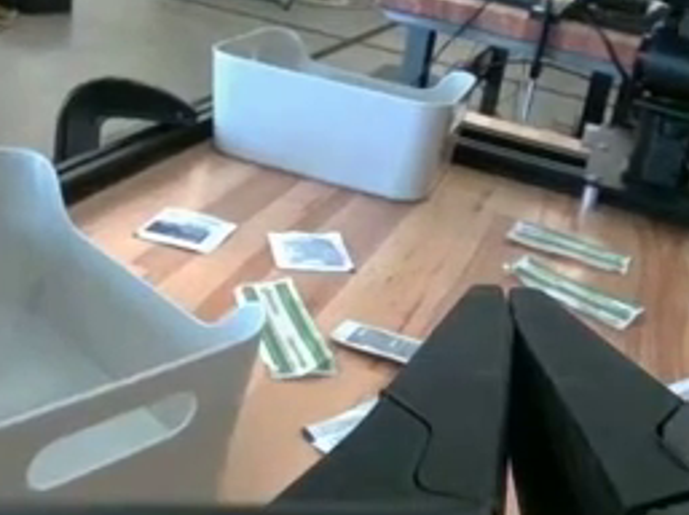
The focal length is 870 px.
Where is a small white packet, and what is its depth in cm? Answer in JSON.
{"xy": [178, 229], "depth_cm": 54.9}
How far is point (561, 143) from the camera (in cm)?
83.6
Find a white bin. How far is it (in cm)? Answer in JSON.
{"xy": [315, 122], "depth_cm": 66.6}
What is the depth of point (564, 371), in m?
0.08
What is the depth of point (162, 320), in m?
0.38
